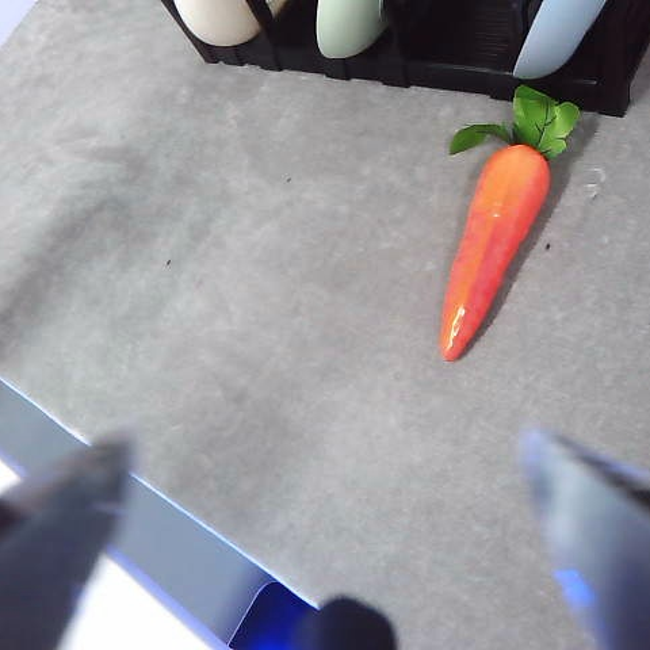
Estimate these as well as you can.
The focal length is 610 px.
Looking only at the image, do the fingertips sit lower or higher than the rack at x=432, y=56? In the image, the fingertips appear lower than the rack at x=432, y=56.
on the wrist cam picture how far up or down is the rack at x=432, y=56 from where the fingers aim 93mm up in the wrist view.
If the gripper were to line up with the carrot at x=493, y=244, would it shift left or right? Easy: right.
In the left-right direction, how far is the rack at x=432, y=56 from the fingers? 76mm to the right or so.
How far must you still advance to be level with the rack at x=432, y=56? About 398mm.
